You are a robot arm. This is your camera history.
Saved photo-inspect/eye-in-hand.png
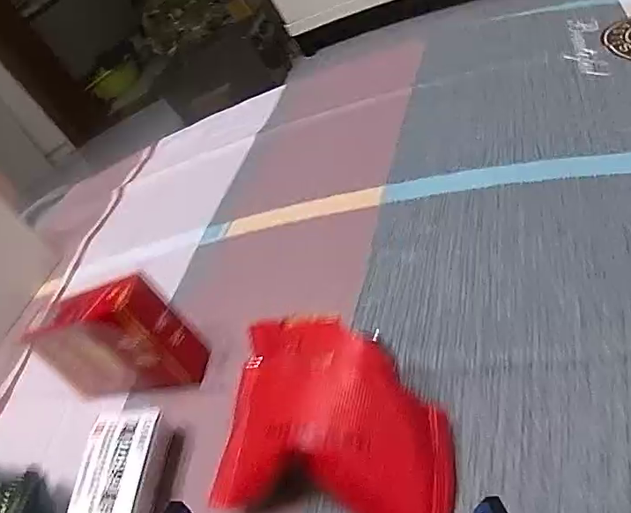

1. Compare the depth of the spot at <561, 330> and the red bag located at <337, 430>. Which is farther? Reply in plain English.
It's the spot at <561, 330>.
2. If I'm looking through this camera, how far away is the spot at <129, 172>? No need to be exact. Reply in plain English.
Roughly 50 centimetres.
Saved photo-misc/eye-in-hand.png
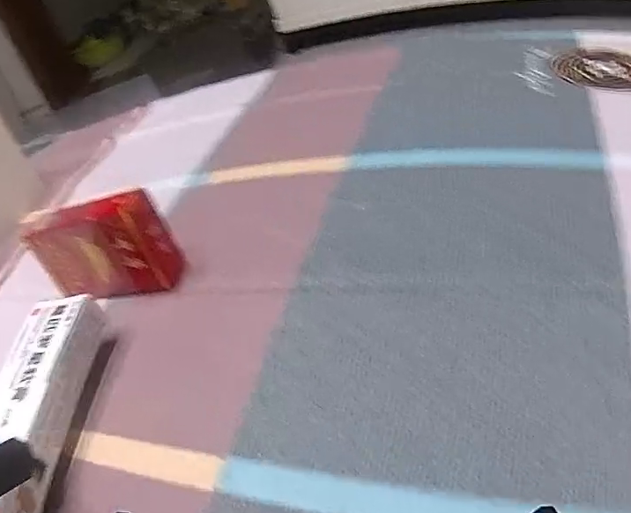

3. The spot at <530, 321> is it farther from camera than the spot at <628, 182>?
no
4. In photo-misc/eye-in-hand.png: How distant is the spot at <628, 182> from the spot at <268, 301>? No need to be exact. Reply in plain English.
It comes to 20 centimetres.
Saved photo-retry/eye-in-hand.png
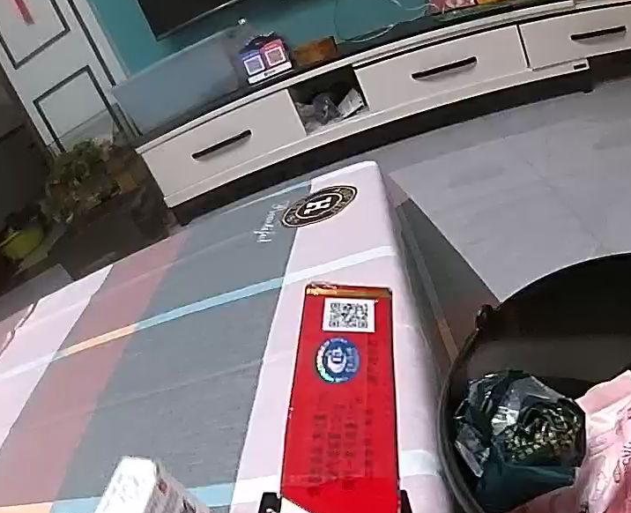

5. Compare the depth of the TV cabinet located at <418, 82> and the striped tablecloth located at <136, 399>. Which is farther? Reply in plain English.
My answer is the TV cabinet.
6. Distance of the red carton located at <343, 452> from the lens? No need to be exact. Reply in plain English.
10 centimetres or so.
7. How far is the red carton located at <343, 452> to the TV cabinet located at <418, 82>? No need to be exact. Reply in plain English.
Just about 188 centimetres.
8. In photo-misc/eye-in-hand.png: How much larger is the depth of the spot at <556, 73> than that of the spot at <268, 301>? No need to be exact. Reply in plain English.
by 10 centimetres
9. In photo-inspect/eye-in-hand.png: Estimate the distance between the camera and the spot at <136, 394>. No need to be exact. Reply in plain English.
Around 26 centimetres.
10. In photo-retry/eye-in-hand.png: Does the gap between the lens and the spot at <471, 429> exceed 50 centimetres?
no
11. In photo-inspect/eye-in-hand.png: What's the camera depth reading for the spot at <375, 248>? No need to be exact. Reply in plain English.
The camera is 25 centimetres from the spot at <375, 248>.
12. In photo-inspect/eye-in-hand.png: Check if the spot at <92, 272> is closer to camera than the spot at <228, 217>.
no
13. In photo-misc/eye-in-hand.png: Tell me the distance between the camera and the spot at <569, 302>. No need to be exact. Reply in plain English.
I'd say 20 centimetres.
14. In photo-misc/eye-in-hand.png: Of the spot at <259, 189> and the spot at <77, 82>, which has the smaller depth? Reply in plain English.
Going with the spot at <259, 189>.
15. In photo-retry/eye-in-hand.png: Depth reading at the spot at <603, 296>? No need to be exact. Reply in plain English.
30 centimetres from the camera.
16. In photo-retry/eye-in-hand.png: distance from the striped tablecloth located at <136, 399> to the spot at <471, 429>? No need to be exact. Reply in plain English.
Close to 26 centimetres.
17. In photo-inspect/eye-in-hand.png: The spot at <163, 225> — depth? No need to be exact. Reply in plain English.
Estimated at 38 centimetres.
